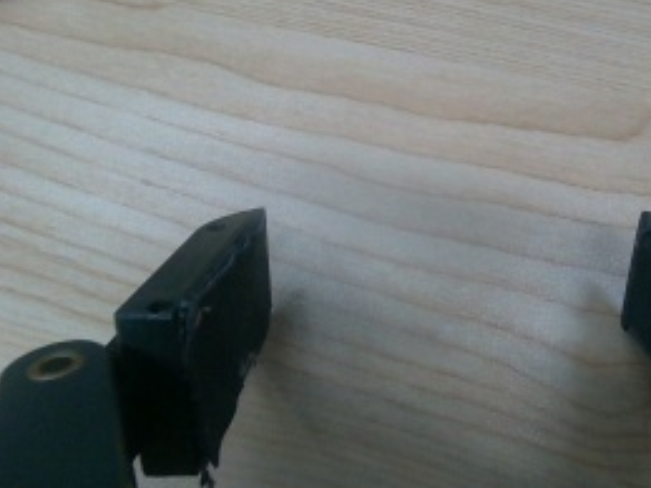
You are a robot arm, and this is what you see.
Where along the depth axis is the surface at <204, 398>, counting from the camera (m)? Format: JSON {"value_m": 0.070}
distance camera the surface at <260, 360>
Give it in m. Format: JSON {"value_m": 0.105}
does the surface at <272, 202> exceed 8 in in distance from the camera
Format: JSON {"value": false}
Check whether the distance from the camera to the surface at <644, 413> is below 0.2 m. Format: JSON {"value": true}
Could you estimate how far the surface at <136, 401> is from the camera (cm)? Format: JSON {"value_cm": 6.9}
